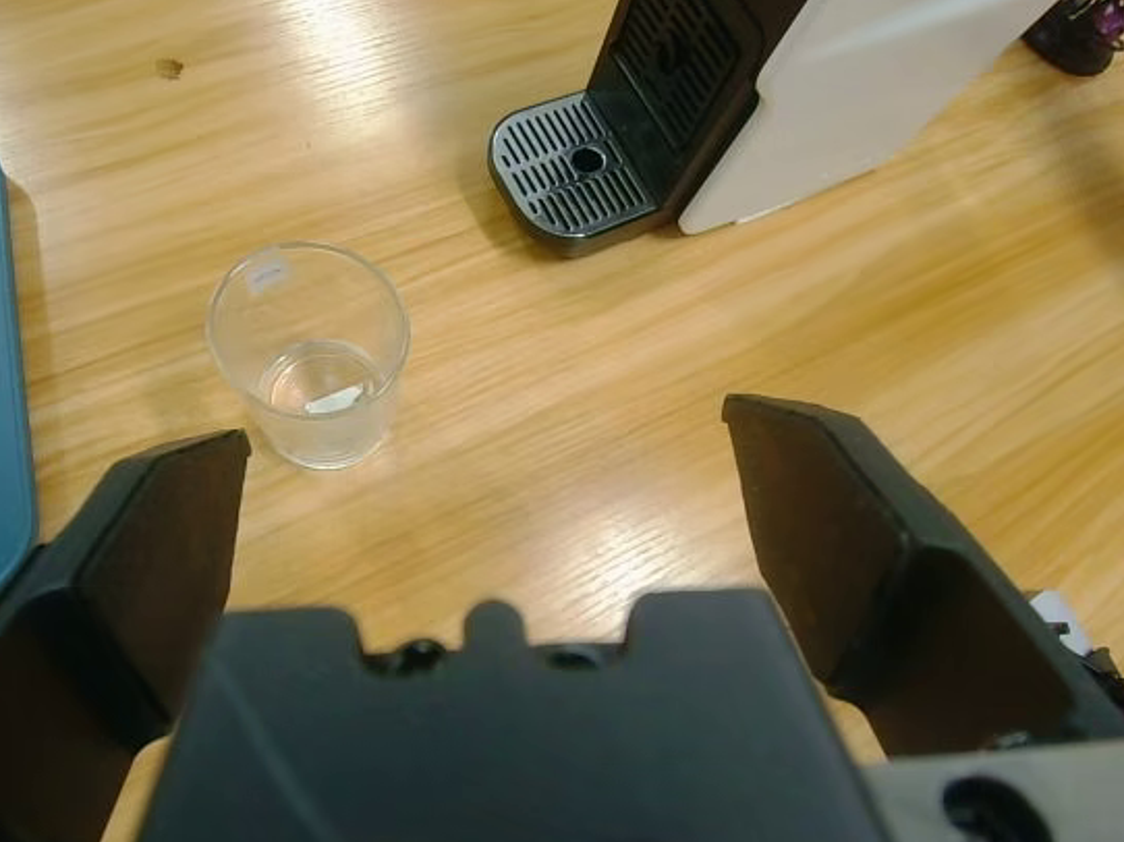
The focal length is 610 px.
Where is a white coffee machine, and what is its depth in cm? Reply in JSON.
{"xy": [764, 69], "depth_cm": 25.0}
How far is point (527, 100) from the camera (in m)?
0.38
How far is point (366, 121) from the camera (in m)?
0.35
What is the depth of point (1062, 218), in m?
0.43
